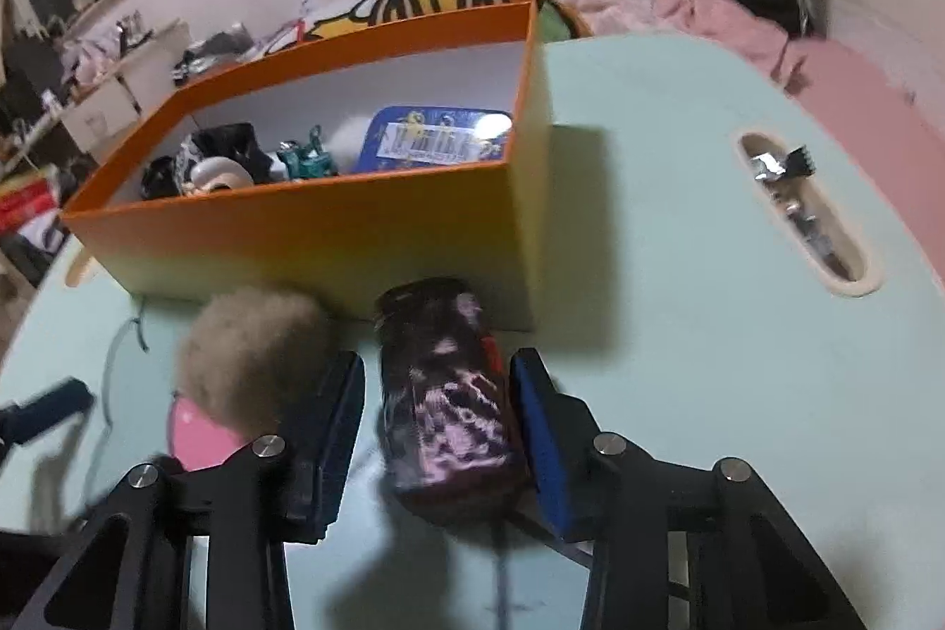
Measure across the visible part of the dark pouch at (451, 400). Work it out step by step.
Physical size: about 3.0 cm
Endpoints: (379, 417), (506, 388)
Size in pixels = sqrt((506 - 379)^2 + (417 - 388)^2) = 130 px
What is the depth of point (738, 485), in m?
0.06
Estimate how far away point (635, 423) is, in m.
0.11
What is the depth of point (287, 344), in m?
0.12
